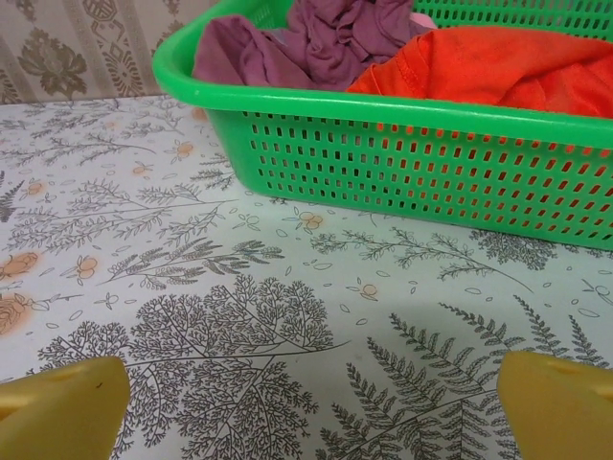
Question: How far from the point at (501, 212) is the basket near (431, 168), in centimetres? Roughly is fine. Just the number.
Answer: 5

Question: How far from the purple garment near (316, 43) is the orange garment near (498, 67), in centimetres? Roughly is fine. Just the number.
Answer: 15

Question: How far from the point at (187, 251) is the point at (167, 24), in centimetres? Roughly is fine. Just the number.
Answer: 27

